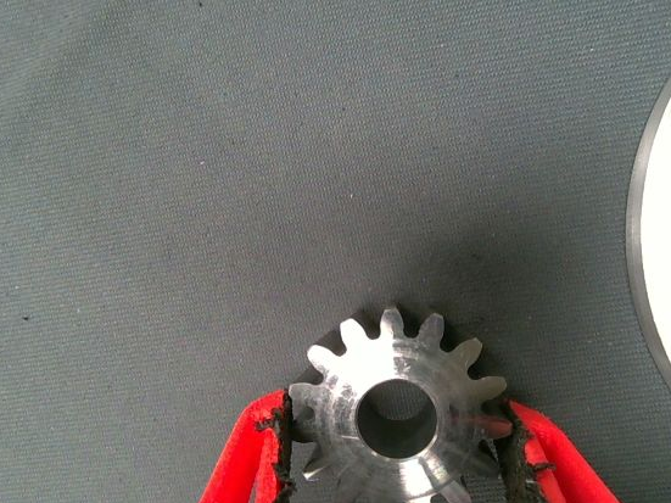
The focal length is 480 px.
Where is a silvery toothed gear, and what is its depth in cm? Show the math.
Location: (397, 462)
Opposite edges: (301, 435), (479, 405)
Apparent size = sqrt((479 - 301)^2 + (435 - 405)^2) = 181 px
True size ≈ 3.5 cm
Distance from the camera = focal length * true size / apparent size = 480 * 3.5 / 181 = 9.3 cm
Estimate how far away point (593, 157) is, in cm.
10.5
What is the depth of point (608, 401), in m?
0.107
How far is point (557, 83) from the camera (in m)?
0.105
